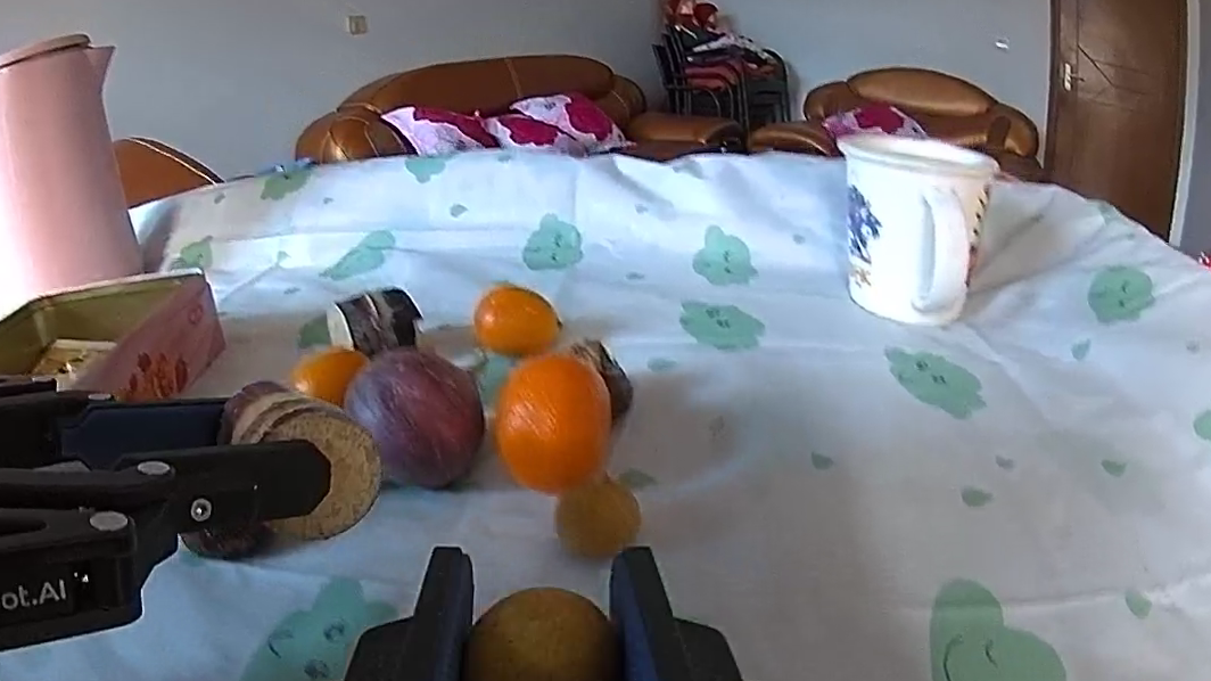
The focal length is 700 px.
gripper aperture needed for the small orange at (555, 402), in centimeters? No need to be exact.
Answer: about 4 centimeters
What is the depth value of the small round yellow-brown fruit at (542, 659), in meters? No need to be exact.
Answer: about 0.10 meters
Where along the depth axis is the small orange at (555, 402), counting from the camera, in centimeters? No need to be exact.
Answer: about 23 centimeters
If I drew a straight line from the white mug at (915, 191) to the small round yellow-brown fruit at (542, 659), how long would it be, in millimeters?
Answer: about 335 millimeters
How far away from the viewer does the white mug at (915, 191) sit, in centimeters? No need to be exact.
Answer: about 32 centimeters
